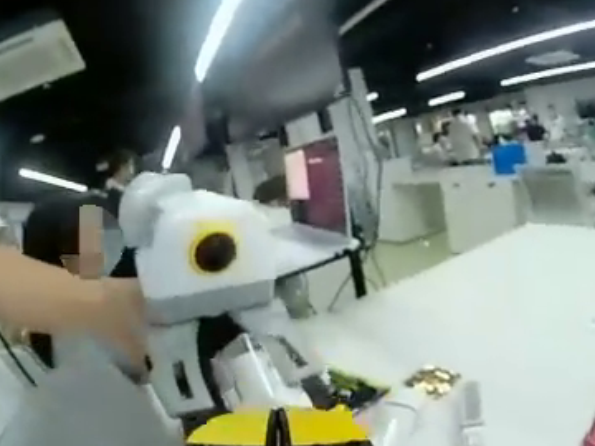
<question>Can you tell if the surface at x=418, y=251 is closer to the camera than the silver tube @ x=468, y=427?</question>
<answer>Nope.</answer>
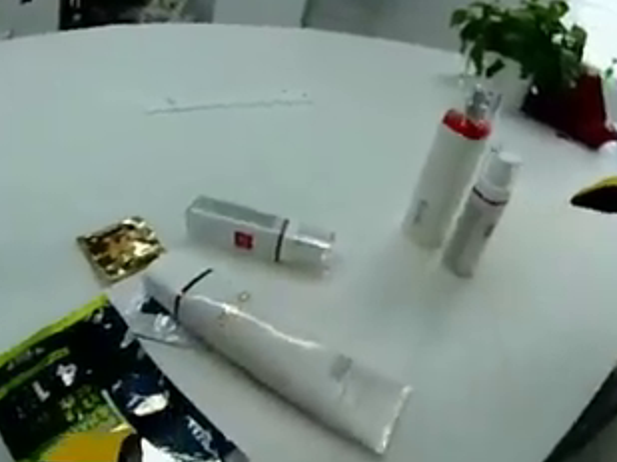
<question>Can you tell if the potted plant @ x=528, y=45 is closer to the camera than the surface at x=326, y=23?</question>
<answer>Yep.</answer>
